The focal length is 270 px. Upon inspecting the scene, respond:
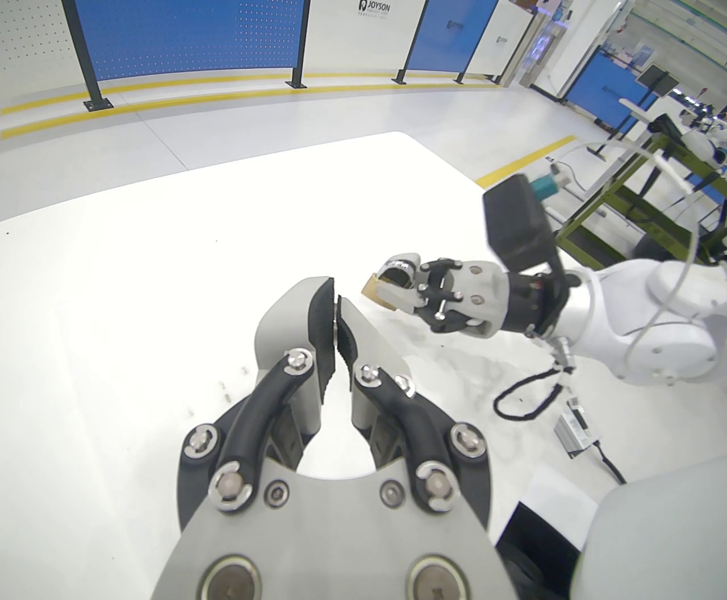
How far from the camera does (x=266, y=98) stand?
1872mm

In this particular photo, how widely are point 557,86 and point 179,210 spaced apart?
21.548 ft

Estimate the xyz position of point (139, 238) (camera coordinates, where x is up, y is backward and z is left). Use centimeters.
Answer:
(7.8, -32.0, 24.9)

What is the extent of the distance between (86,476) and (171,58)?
88.21 inches

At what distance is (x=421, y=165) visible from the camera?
593 mm

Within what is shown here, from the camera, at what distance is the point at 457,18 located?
2804mm

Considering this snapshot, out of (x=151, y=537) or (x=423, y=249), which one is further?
(x=423, y=249)

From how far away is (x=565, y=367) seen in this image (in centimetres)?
22.4

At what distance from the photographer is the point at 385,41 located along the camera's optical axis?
2.522 m

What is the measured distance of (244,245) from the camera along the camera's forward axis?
13.88 inches

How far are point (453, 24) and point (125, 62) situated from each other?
339.8cm

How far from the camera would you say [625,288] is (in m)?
0.204

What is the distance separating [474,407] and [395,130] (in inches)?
94.67

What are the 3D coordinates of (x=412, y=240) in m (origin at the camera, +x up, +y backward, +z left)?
(0.103, -0.443, -0.112)

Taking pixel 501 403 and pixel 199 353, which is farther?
pixel 501 403

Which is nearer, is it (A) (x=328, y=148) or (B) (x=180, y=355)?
(B) (x=180, y=355)

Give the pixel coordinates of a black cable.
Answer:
(608,461)

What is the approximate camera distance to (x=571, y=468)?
99.6cm
